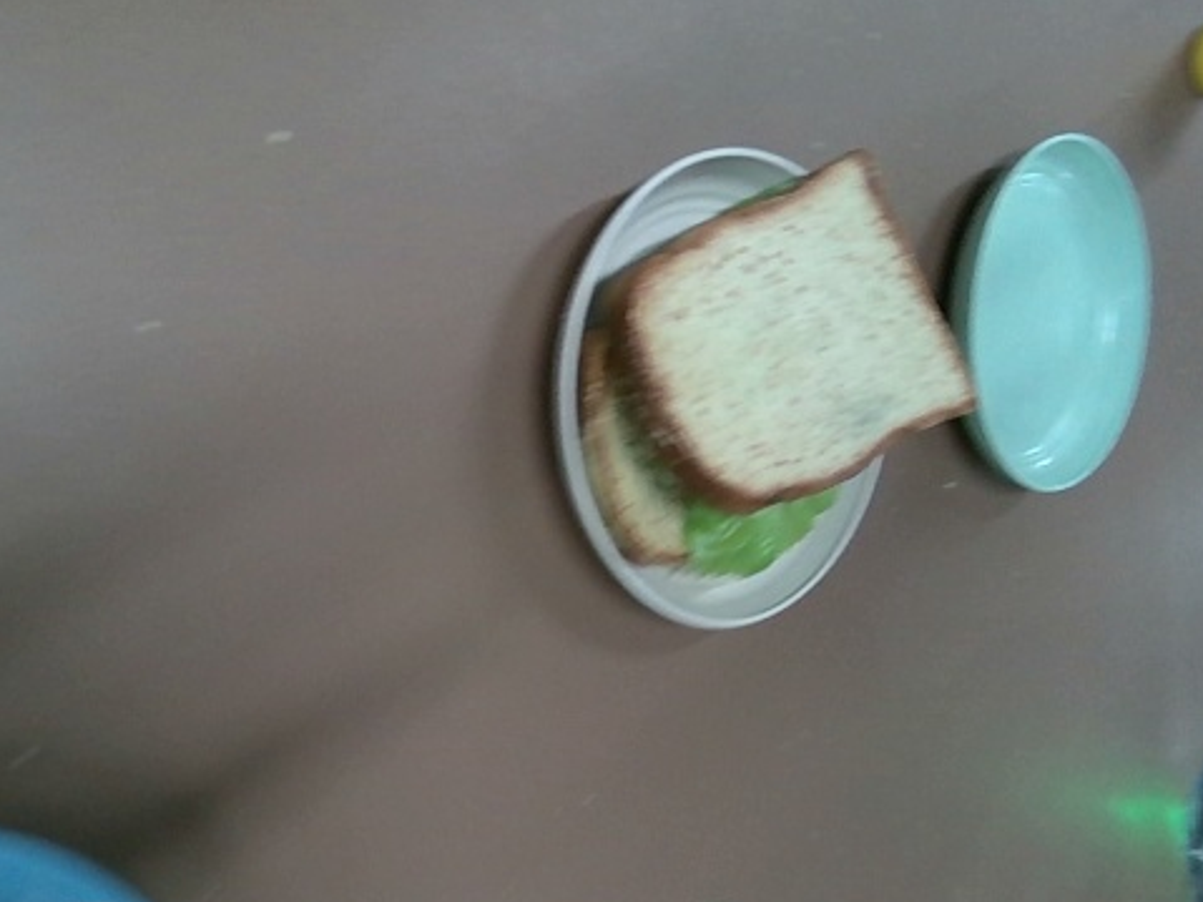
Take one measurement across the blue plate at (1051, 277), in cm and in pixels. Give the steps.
Physical size ≈ 19.8 cm
Edge pixels: (1049, 139), (1049, 491)
Size in the image = 491 − 139 = 352 px
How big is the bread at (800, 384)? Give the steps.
Physical size ≈ 11.1 cm
Edge pixels: (721, 215), (845, 478)
Size in the image = √((845 − 721)² + (478 − 215)²) = 291 px
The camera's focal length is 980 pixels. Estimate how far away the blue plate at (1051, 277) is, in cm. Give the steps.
Distance from the camera = focal length × physical size ÷ size in the image = 980 × 19.8 ÷ 352 = 55.1 cm
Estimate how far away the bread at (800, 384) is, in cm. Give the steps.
Distance from the camera = focal length × physical size ÷ size in the image = 980 × 11.1 ÷ 291 = 37.4 cm
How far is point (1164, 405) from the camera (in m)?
0.697
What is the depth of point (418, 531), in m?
0.362
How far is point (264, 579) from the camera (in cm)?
33.0
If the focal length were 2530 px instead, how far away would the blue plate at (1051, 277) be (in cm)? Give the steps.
Distance from the camera = focal length × physical size ÷ size in the image = 2530 × 19.8 ÷ 352 = 142.3 cm
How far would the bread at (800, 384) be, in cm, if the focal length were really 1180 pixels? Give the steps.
Distance from the camera = focal length × physical size ÷ size in the image = 1180 × 11.1 ÷ 291 = 45.0 cm
